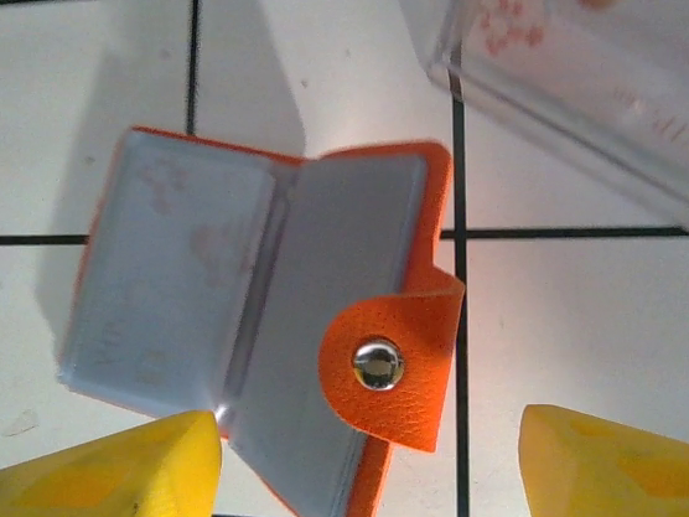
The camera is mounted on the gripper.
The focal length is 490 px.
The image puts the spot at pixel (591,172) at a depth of 159 millimetres.
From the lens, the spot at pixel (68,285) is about 190 millimetres away.
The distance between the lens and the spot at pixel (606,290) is 157 millimetres.
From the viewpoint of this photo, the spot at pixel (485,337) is 162 millimetres away.
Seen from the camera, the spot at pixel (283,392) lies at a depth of 141 millimetres.
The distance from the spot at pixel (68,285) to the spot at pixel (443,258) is 142 millimetres.
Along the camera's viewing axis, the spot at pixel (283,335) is 147 millimetres out.
